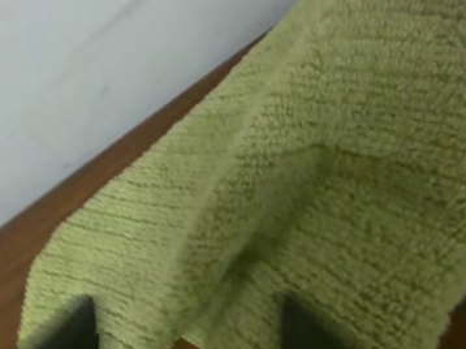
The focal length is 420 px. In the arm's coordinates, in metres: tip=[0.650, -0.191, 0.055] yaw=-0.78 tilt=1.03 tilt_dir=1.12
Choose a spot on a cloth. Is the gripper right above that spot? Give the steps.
Cloth: at (393, 138)
Where the gripper would land: (242, 345)
Offset right in the picture ≈ 0.052 m
Offset up in the picture ≈ 0.041 m
Picture right, in the arm's axes = (cos(yaw), sin(yaw)) = (cos(-0.78), sin(-0.78)) = (0.711, -0.703)
Picture up, in the arm's axes = (-sin(yaw), cos(yaw)) = (0.703, 0.711)
Move = offset right * picture right + offset up * picture up = 0.052 * (0.711, -0.703) + 0.041 * (0.703, 0.711) = (0.066, -0.007) m
Goal = tip + move = (0.650, -0.191) + (0.066, -0.007) = (0.716, -0.198) m
Length of the move = sqrt(0.066^2 + (-0.007)^2) = 0.066 m
Lined up (within 0.02 m)? 0.066 >= 0.02, so no
